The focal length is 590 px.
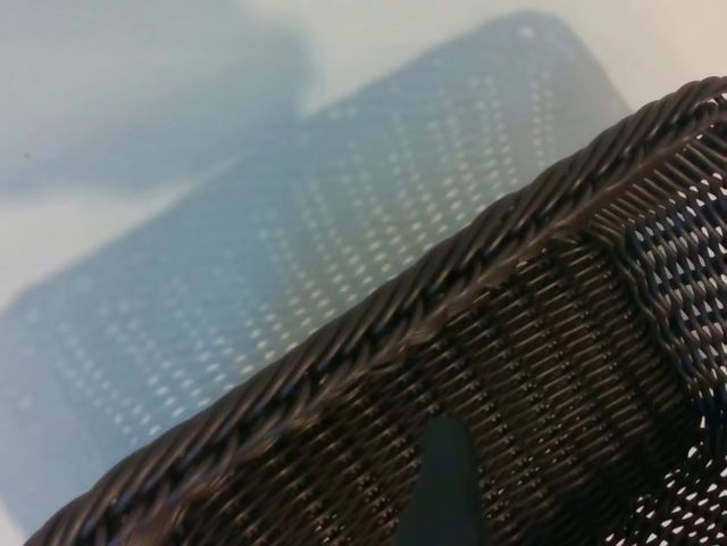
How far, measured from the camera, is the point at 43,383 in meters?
0.239

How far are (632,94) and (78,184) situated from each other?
304mm

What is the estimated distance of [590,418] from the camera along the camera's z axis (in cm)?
30.8

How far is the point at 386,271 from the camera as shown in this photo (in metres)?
0.294

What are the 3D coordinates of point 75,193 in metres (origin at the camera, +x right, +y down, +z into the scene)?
(-0.124, -0.027, 0.249)

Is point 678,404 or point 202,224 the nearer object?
point 202,224

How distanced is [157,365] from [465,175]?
0.587 ft

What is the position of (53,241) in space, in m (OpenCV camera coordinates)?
(-0.131, -0.007, 0.244)

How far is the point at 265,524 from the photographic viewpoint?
0.259m

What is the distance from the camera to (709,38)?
0.375m

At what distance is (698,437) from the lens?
326 mm

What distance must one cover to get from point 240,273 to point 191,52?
10.3 centimetres

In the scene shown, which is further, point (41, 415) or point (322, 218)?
point (322, 218)

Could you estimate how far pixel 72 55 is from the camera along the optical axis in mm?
252

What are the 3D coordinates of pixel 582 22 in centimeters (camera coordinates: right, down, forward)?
(12.3, -13.7, 34.3)

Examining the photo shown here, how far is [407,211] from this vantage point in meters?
0.301

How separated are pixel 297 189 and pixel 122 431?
131 mm

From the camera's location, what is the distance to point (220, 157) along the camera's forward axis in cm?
27.1

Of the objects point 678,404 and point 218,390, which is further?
point 678,404

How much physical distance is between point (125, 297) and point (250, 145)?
8.8cm

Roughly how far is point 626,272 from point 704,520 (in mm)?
132
